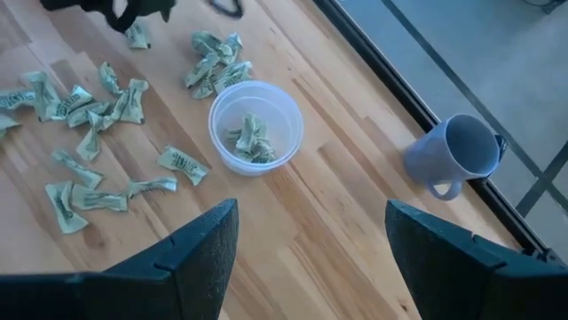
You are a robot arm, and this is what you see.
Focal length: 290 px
What move in the gripper's own frame would carry the fingertips to the pale green paper packet near (x=72, y=222)? Measure in cm. A rough figure will do.

Left 25 cm, down 12 cm, forward 18 cm.

I need to line up with the cup near (x=442, y=148). How far sideways? Measure in cm. A rough figure will do.

Right 19 cm.

How far ahead of the fingertips, in the direction they point, is the cup near (x=442, y=148)? Measure in cm. A rough figure will do.

~26 cm.

